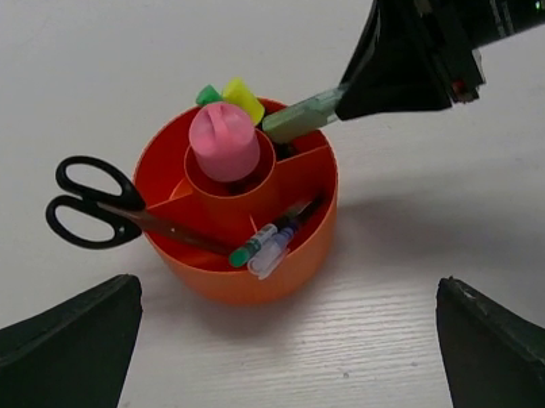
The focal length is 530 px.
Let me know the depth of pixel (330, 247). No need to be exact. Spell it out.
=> Forty-six centimetres.
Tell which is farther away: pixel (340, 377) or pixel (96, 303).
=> Pixel (340, 377).
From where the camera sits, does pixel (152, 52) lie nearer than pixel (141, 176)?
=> No.
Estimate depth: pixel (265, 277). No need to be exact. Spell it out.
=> Thirty-four centimetres.
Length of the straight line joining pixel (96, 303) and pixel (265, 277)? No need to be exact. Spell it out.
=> Twenty-two centimetres.
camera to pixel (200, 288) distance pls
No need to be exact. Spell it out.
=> Thirty-nine centimetres.
